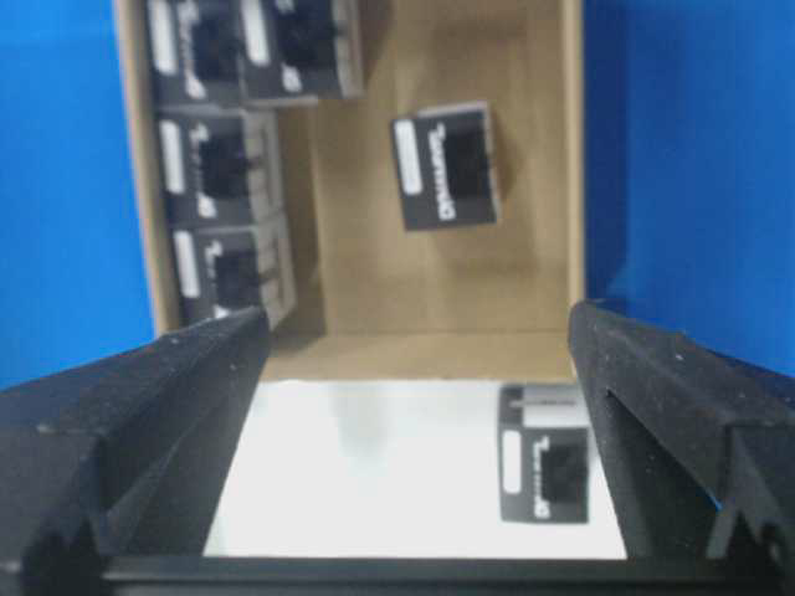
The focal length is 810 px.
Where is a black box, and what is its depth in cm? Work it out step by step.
Pixel: (442, 143)
Endpoints: (439, 108), (452, 226)
Span in the image = √((452 − 439)² + (226 − 108)²) = 119 px
Physical span ≈ 5.8 cm
Depth = focal length × physical span / span in the image = 810 × 5.8 / 119 = 39.5 cm
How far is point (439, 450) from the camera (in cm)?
49.5
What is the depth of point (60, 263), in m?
0.503
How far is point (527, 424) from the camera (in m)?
0.427
